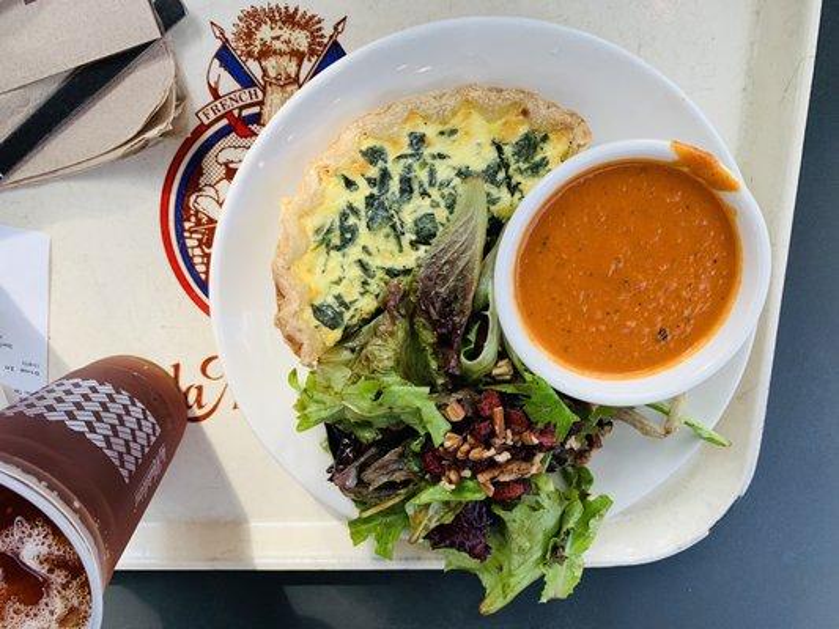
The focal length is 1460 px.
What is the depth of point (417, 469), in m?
0.649
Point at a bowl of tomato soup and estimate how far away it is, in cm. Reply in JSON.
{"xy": [633, 272], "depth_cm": 60.9}
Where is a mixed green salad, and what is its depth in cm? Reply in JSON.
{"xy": [463, 428], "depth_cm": 63.8}
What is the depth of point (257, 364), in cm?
67.5
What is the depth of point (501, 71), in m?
0.655
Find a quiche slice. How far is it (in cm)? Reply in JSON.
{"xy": [405, 198], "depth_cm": 63.9}
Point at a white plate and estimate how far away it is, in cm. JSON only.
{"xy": [380, 84], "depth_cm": 65.0}
